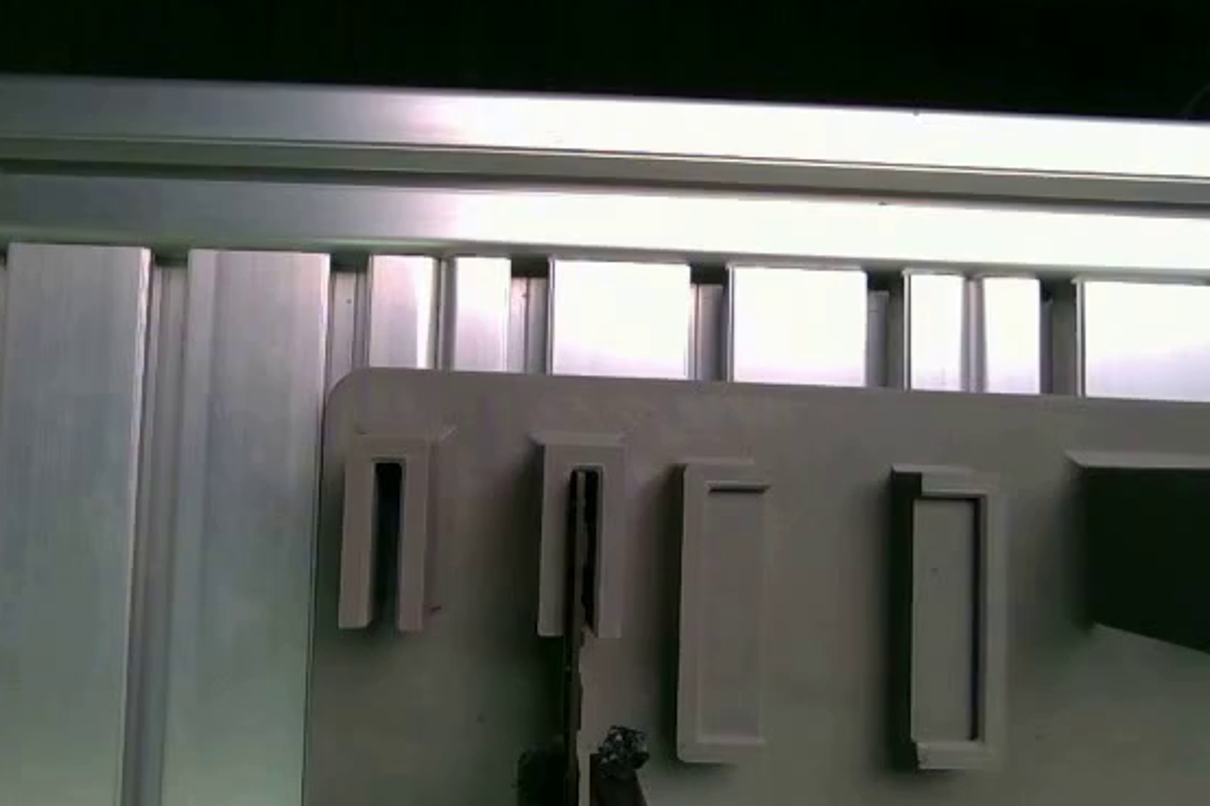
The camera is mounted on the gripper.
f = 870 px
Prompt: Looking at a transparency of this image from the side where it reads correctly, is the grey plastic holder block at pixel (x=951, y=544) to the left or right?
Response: right

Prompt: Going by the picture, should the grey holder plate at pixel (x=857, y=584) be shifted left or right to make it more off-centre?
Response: right

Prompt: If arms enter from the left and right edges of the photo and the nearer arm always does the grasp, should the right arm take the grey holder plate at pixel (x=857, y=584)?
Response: yes

